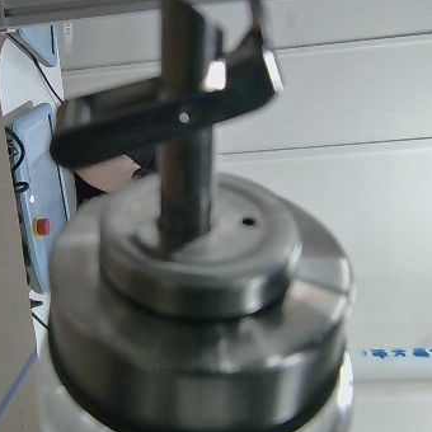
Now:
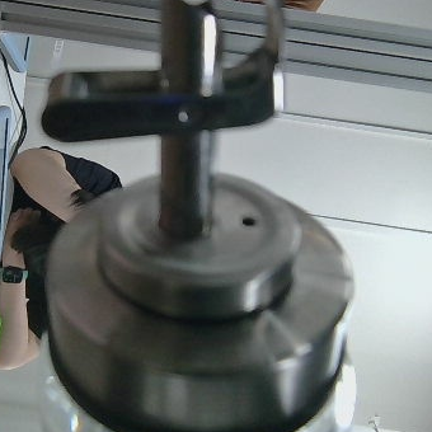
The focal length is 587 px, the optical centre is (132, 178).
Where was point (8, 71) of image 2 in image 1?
[40, 69]
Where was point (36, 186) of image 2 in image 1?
[96, 174]
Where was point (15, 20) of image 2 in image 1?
[21, 14]
